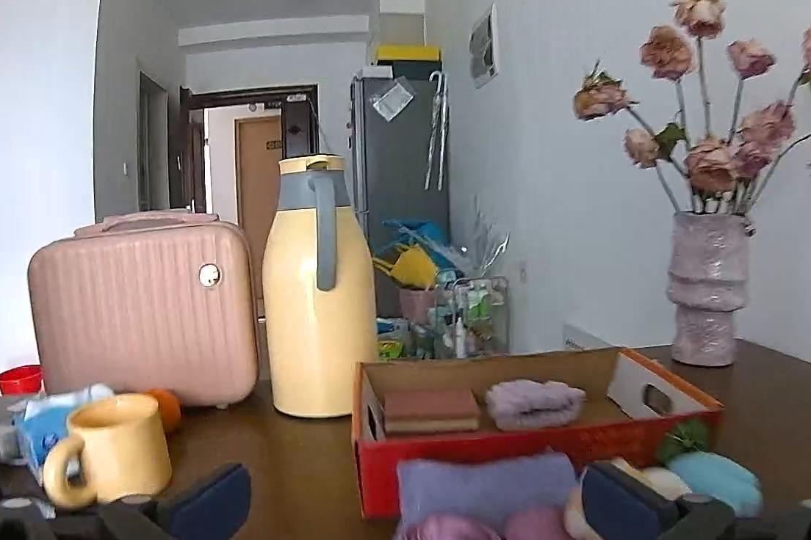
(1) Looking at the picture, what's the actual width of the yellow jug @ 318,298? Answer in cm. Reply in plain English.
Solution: The estimated width of the yellow jug @ 318,298 is 13.2 cm.
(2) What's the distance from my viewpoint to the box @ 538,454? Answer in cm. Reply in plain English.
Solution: The box @ 538,454 lies at roughly 43.2 cm from the camera.
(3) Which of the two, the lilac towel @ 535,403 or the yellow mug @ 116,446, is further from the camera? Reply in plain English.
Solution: Of the lilac towel @ 535,403 and the yellow mug @ 116,446, the one farther from the camera is the lilac towel.
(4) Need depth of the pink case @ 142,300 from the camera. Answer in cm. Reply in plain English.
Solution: Measured from the camera, the pink case @ 142,300 is 60.8 cm away.
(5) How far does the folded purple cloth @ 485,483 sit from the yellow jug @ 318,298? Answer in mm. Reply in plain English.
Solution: Measured in 3D, the distance from the yellow jug @ 318,298 to the folded purple cloth @ 485,483 is 320 mm.
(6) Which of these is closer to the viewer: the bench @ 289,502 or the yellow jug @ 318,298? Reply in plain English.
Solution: From the camera's viewpoint, the closer of the bench @ 289,502 and the yellow jug @ 318,298 is the bench.
